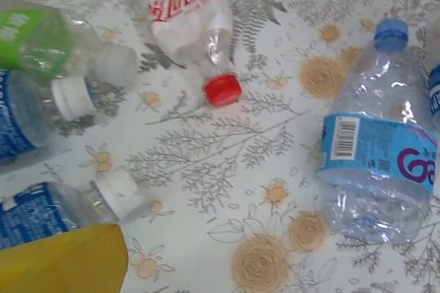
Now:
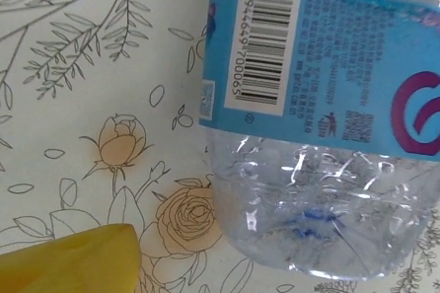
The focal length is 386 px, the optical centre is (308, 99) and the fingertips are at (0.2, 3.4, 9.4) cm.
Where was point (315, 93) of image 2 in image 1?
[366, 152]
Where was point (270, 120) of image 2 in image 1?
[349, 161]
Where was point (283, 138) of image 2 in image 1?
[354, 167]
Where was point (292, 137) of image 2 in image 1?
[358, 167]
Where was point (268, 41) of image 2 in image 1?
[347, 135]
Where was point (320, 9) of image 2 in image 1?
[366, 125]
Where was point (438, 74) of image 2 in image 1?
[417, 150]
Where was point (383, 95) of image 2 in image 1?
[393, 154]
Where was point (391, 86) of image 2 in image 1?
[396, 152]
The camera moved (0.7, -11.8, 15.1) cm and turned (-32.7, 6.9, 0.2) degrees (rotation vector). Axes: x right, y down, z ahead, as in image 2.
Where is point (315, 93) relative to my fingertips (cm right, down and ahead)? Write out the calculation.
Same point in image 1: (366, 152)
Lens distortion: small
Without the rotation = (366, 152) rotated by (32.7, -6.9, -0.2) degrees = (321, -80)
Parallax in y = -80 − 93 = -173 px
Pixels from centre = -80 − 99 = -179 px
Depth = (focal length × move down − pixels from centre × move ahead) / parallax = (386 × (-11.8) − (-179) × 15.1) / (-173) = (-4554.8 − (-2702.9)) / (-173) = -1851.9 / (-173) = 10.7 cm
Right of the camera = (x − centre x) × depth / focal length = (315 − 308) × 10.7 / 386 = 0.2 cm
Down from the camera = (y − centre y) × depth / focal length = (93 − 99) × 10.7 / 386 = -0.2 cm
From the fingertips = (right, down, depth) − fingertips = (0.2, -0.2, 10.7) − (0.2, 3.4, 9.4) = (0.0, -3.6, 1.3) cm
Is that point where the fingertips would close? no
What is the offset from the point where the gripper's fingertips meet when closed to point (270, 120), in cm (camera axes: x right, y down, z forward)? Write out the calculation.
Same point in image 1: (349, 161)
Lens distortion: small
Without the rotation = (349, 161) rotated by (32.7, -6.9, -0.2) degrees = (302, -70)
Parallax in y = -70 − 120 = -190 px
Pixels from centre = -70 − 99 = -169 px
Depth = (focal length × move down − pixels from centre × move ahead) / parallax = (386 × (-11.8) − (-169) × 15.1) / (-190) = (-4554.8 − (-2551.9)) / (-190) = -2002.9 / (-190) = 10.5 cm
Right of the camera = (x − centre x) × depth / focal length = (270 − 308) × 10.5 / 386 = -1.0 cm
Down from the camera = (y − centre y) × depth / focal length = (120 − 99) × 10.5 / 386 = 0.6 cm
From the fingertips = (right, down, depth) − fingertips = (-1.0, 0.6, 10.5) − (0.2, 3.4, 9.4) = (-1.2, -2.8, 1.1) cm
Is that point where the fingertips would close? no
